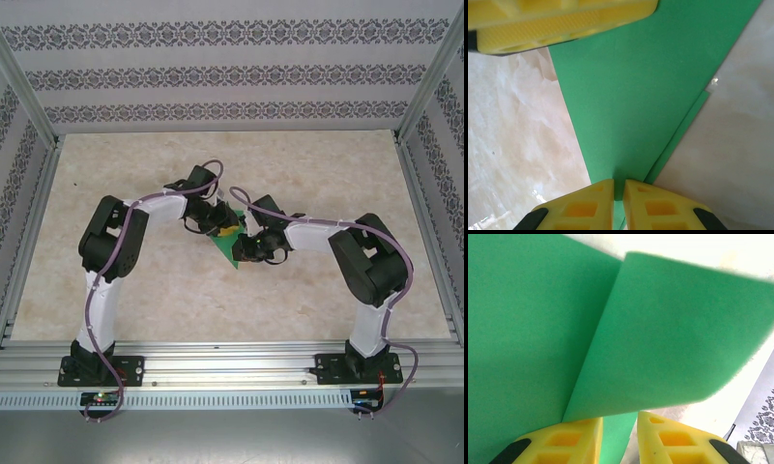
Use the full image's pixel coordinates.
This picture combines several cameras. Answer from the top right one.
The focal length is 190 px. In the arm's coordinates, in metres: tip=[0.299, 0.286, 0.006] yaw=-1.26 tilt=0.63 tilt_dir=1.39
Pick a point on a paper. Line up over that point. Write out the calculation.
Paper: at (631, 95)
Spot straight below the gripper: (622, 188)
Error right in the picture ≈ 0.005 m
Error up in the picture ≈ 0.047 m
Picture right, in the arm's axes = (cos(yaw), sin(yaw)) = (cos(-1.26), sin(-1.26)) = (0.306, -0.952)
Picture up, in the arm's axes = (-sin(yaw), cos(yaw)) = (0.952, 0.306)
Move = error right × picture right + error up × picture up = 0.005 × (0.306, -0.952) + 0.047 × (0.952, 0.306) = (0.046, 0.010) m
New position = tip + move = (0.299, 0.286) + (0.046, 0.010) = (0.345, 0.296) m
Distance to move = √(0.046² + 0.010²) = 0.047 m
Lined up to begin with (within 0.02 m)? 0.047 ≥ 0.02, so no
